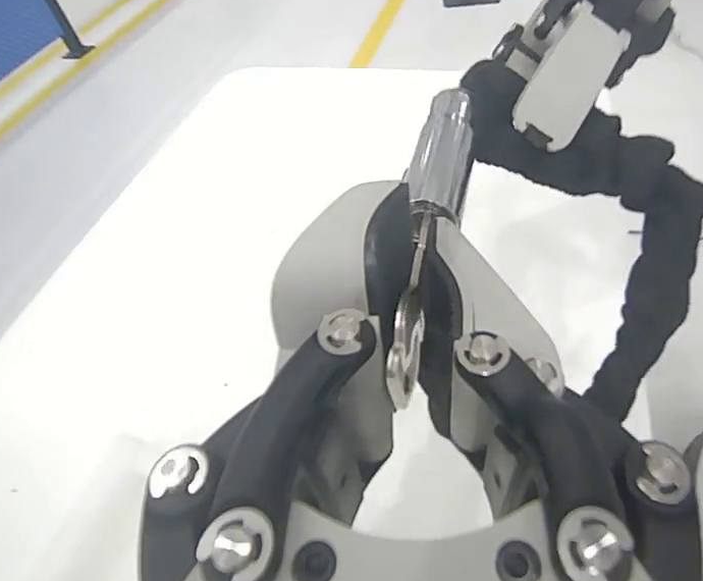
Query: Camera distance of the surface at 136,285?
Result: Estimated at 0.530 meters.
Query: which of the surface at 86,115 and the surface at 191,211 does the camera see from farther away
Result: It would be the surface at 86,115.
Query: Now find how far the surface at 602,272 is from the surface at 341,92.
Result: Around 0.450 meters, point to point.
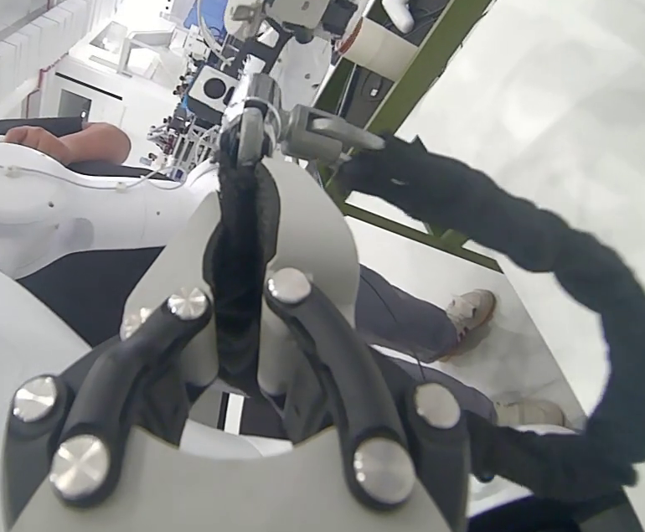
Query: Camera distance of the surface at 565,52?
Result: Estimated at 0.416 meters.
Query: which of the surface at 587,139 and the surface at 571,529 does the camera see from farther away
Result: It would be the surface at 571,529.
Query: Now find how far the surface at 571,529 is from the surface at 508,369.
Result: Around 0.506 meters, point to point.
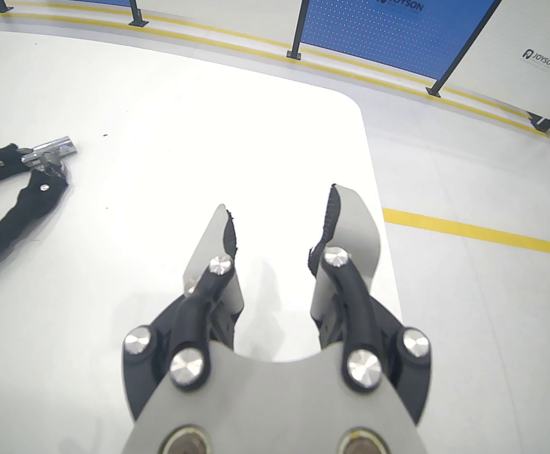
Query: Camera distance of the surface at 377,277?
Result: Estimated at 0.238 meters.
Query: which of the surface at 150,420 and the surface at 62,188 does the camera see from farther away
Result: It would be the surface at 62,188.
Query: Now find how far the surface at 150,420 is from the surface at 377,277.
Result: Around 0.228 meters, point to point.
